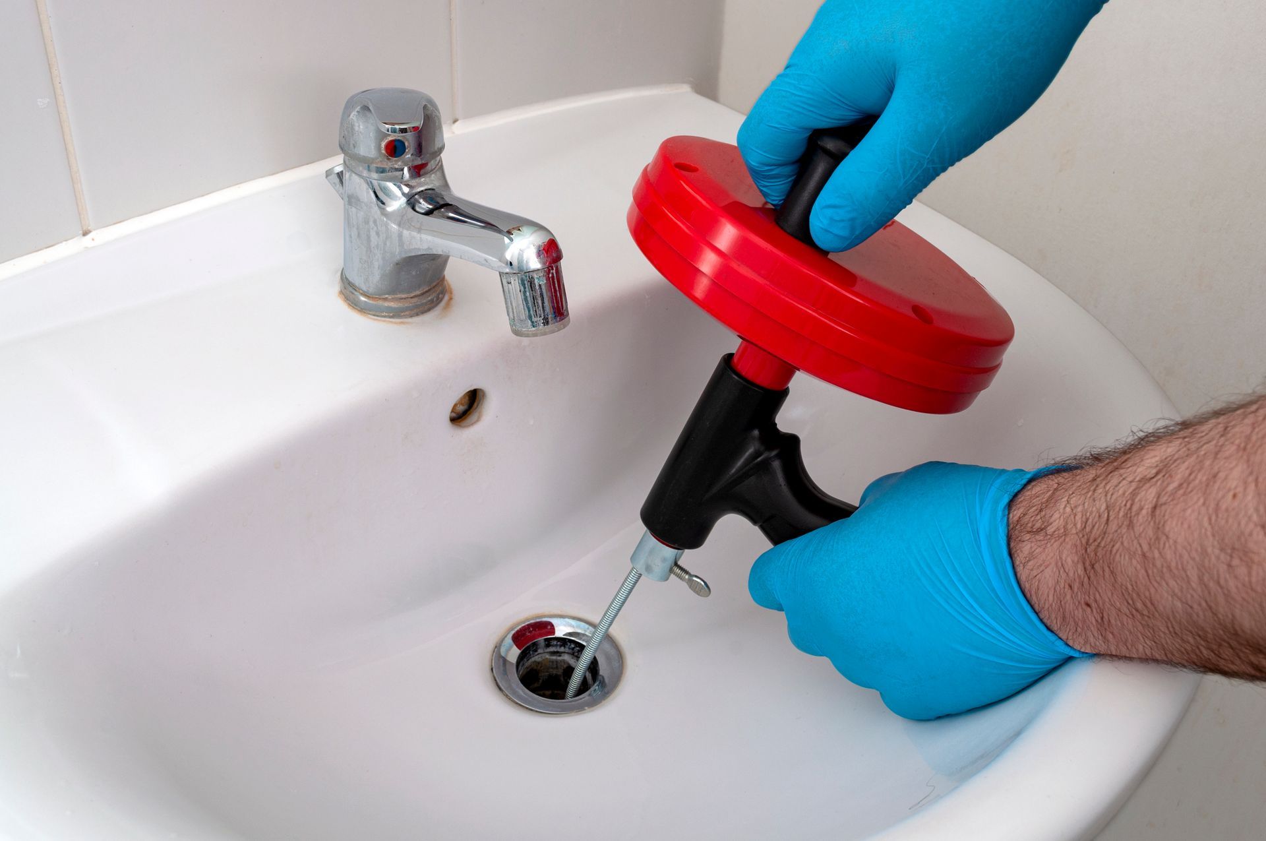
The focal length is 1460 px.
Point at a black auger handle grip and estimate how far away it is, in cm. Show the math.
Location: (817, 175)
Endpoints: (785, 229), (869, 117)
Apparent size = sqrt((869 - 785)^2 + (229 - 117)^2) = 140 px
Physical size ≈ 6.4 cm
Distance = focal length * physical size / apparent size = 1460 * 6.4 / 140 = 66.7 cm
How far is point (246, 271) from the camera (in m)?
0.78
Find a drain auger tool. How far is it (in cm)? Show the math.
Location: (790, 331)
Endpoints: (572, 696), (866, 123)
Apparent size = sqrt((866 - 572)^2 + (696 - 123)^2) = 644 px
Physical size ≈ 29.8 cm
Distance = focal length * physical size / apparent size = 1460 * 29.8 / 644 = 67.6 cm
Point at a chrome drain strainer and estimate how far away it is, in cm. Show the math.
Location: (554, 665)
Endpoints: (492, 657), (623, 673)
Apparent size = sqrt((623 - 492)^2 + (673 - 657)^2) = 132 px
Physical size ≈ 7.4 cm
Distance = focal length * physical size / apparent size = 1460 * 7.4 / 132 = 81.8 cm
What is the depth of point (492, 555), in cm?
83.9
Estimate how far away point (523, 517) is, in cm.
84.8
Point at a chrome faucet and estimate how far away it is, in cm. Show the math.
Location: (429, 219)
Endpoints: (338, 133), (546, 333)
Apparent size = sqrt((546 - 338)^2 + (333 - 133)^2) = 289 px
Physical size ≈ 14.0 cm
Distance = focal length * physical size / apparent size = 1460 * 14.0 / 289 = 70.7 cm
